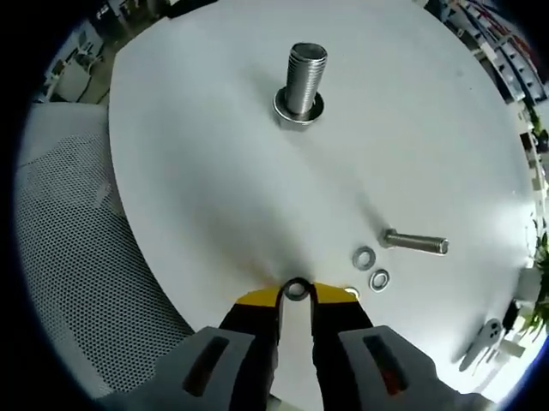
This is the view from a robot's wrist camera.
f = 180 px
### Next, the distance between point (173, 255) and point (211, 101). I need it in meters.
0.127 meters

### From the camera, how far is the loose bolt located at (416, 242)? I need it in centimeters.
8.6 centimeters

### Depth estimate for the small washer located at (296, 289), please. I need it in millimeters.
118 millimeters

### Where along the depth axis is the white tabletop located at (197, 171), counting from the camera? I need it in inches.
4.7 inches

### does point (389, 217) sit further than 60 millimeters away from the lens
Yes

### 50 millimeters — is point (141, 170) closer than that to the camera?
No

